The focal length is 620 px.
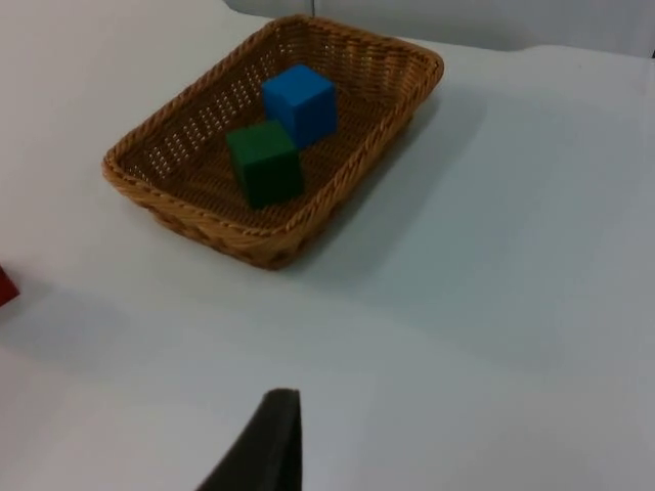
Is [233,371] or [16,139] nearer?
[233,371]

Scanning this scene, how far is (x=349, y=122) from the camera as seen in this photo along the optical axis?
62.2 centimetres

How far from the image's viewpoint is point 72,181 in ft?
1.97

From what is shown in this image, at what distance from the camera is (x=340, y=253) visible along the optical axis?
20.60 inches

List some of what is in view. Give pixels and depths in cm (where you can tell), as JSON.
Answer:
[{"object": "red cube", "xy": [5, 287]}, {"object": "green cube", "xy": [264, 163], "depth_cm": 51.2}]

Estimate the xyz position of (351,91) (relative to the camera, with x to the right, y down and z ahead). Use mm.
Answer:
(26, -180, 654)

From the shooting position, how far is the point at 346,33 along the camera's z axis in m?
0.63

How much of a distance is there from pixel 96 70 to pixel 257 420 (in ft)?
2.37

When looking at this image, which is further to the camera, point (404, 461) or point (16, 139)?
point (16, 139)

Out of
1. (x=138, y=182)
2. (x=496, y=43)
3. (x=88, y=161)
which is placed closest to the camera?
(x=138, y=182)

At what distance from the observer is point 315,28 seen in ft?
2.12

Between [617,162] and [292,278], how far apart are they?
12.69 inches

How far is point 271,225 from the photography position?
0.53m

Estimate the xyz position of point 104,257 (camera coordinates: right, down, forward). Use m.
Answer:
(-0.189, -0.005, 0.534)

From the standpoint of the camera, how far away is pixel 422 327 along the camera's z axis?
0.47 metres

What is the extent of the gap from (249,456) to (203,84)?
21.40 inches

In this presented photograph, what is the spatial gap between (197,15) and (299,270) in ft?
1.48

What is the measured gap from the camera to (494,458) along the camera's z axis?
0.40 meters
